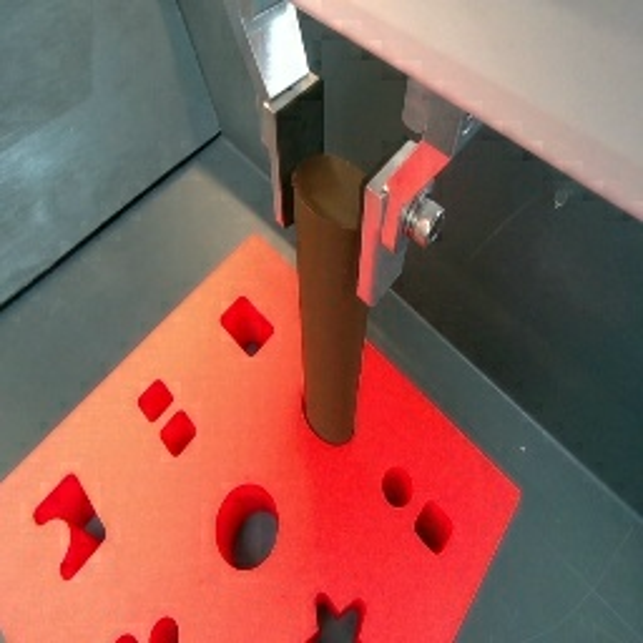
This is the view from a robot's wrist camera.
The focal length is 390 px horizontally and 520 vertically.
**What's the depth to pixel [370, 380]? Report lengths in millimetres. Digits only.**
258

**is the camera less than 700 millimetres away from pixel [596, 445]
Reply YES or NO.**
YES

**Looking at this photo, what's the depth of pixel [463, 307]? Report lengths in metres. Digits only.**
0.307

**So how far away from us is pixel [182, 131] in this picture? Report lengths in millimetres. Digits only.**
407

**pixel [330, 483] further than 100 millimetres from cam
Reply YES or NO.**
YES

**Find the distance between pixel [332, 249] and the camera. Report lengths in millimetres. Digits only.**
138

